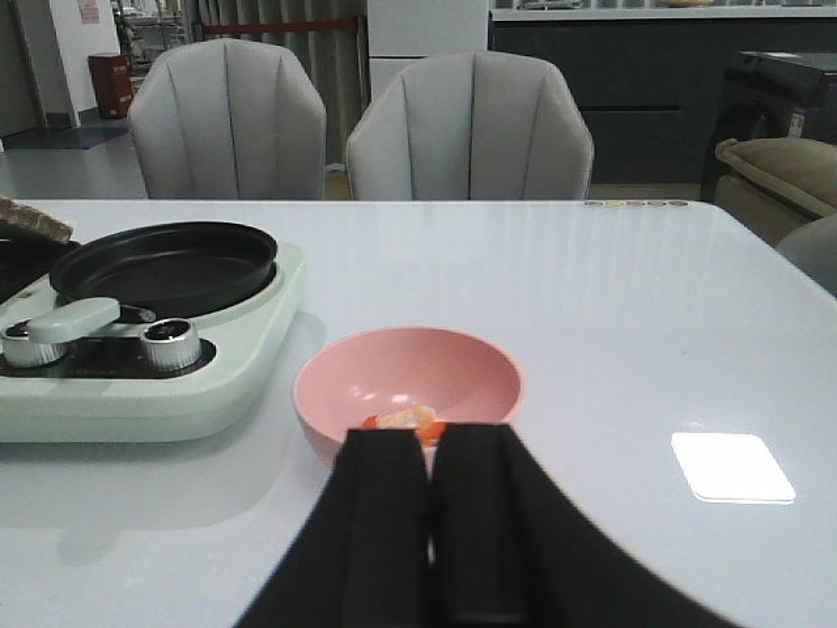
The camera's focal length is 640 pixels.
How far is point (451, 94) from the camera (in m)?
1.323
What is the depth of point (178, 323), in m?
0.393
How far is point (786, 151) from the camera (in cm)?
145.2
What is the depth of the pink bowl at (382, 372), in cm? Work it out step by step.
True size ≈ 13.0 cm
Opposite edges: (297, 410), (509, 359)
Size in pixels = √((509 - 297)² + (410 - 359)²) = 218 px
Depth = focal length · true size / size in pixels = 640 · 13.0 / 218 = 38.2 cm
